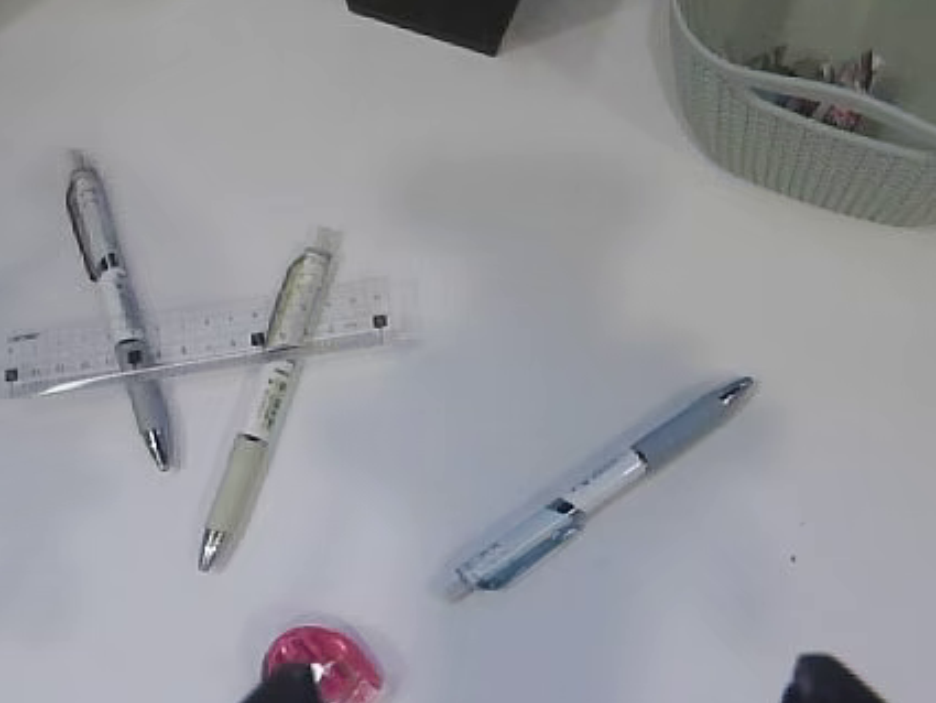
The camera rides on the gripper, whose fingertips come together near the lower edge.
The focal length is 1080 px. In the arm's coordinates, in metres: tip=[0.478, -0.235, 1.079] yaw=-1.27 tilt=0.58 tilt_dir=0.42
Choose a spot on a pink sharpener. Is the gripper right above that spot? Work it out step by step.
Pink sharpener: at (346, 675)
Where the gripper would land: (586, 645)
Gap right in the image ≈ -0.088 m
Gap up in the image ≈ -0.010 m
Image right, in the arm's axes = (cos(yaw), sin(yaw)) = (cos(-1.27), sin(-1.27)) = (0.296, -0.955)
Image up, in the arm's axes = (-sin(yaw), cos(yaw)) = (0.955, 0.296)
Move = gap right × image right + gap up × image up = -0.088 × (0.296, -0.955) + (-0.010) × (0.955, 0.296) = (-0.036, 0.081) m
Goal = tip + move = (0.478, -0.235) + (-0.036, 0.081) = (0.442, -0.154) m
Length of the move = √((-0.036)² + 0.081²) = 0.089 m
Lined up (within 0.02 m)? 0.089 ≥ 0.02, so no
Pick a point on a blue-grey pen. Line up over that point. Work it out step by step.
Blue-grey pen: at (558, 521)
Where the gripper would land: (586, 645)
Gap right in the image ≈ -0.010 m
Gap up in the image ≈ 0.047 m
Image right, in the arm's axes = (cos(yaw), sin(yaw)) = (cos(-1.27), sin(-1.27)) = (0.296, -0.955)
Image up, in the arm's axes = (-sin(yaw), cos(yaw)) = (0.955, 0.296)
Move = gap right × image right + gap up × image up = -0.010 × (0.296, -0.955) + 0.047 × (0.955, 0.296) = (0.042, 0.023) m
Goal = tip + move = (0.478, -0.235) + (0.042, 0.023) = (0.520, -0.212) m
Length of the move = √(0.042² + 0.023²) = 0.048 m
Lined up before moving (within 0.02 m)? 0.048 ≥ 0.02, so no
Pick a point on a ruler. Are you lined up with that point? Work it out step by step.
Ruler: at (210, 338)
Where the gripper would land: (586, 645)
Gap right in the image ≈ -0.153 m
Gap up in the image ≈ 0.125 m
Image right, in the arm's axes = (cos(yaw), sin(yaw)) = (cos(-1.27), sin(-1.27)) = (0.296, -0.955)
Image up, in the arm's axes = (-sin(yaw), cos(yaw)) = (0.955, 0.296)
Move = gap right × image right + gap up × image up = -0.153 × (0.296, -0.955) + 0.125 × (0.955, 0.296) = (0.074, 0.183) m
Goal = tip + move = (0.478, -0.235) + (0.074, 0.183) = (0.552, -0.052) m
Length of the move = √(0.074² + 0.183²) = 0.197 m
Lined up (within 0.02 m)? 0.197 ≥ 0.02, so no
